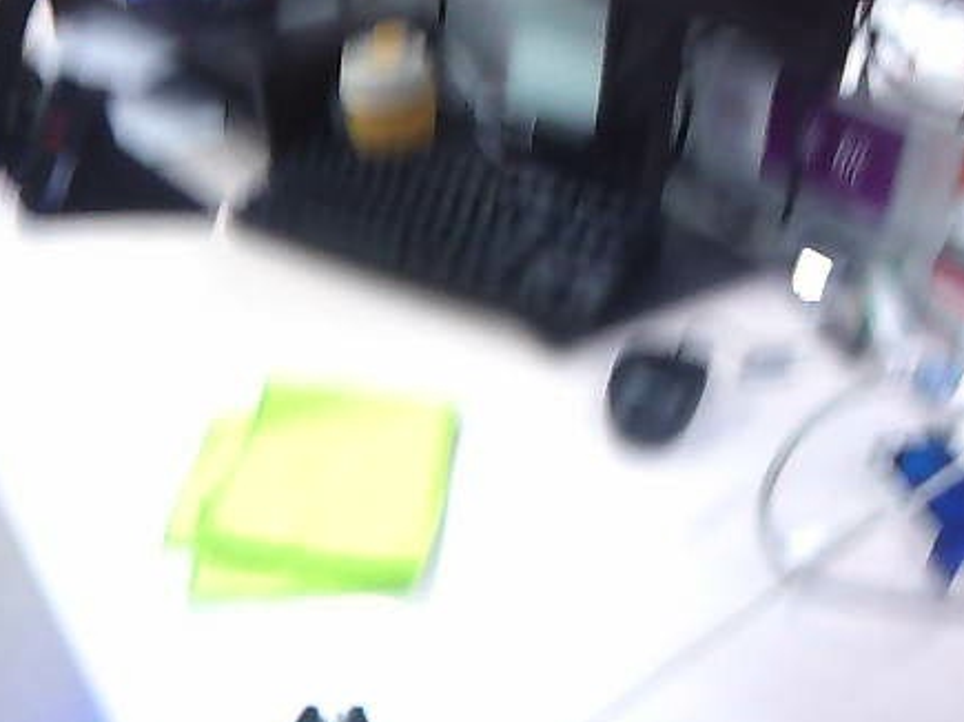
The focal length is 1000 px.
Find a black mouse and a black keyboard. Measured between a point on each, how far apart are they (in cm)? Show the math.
Black mouse: at (657, 386), depth ≈ 65.5 cm
Black keyboard: at (537, 242), depth ≈ 78.0 cm
Offset in the image plane ≈ 12.2 cm
Depth offset = 78.0 − 65.5 = 12.5 cm
Distance = √(offset in the image plane² + depth offset²) = √(12.2² + 12.5²) = 17.5 cm
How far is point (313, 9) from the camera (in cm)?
101.3
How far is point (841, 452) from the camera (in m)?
0.64
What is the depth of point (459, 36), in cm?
108.2
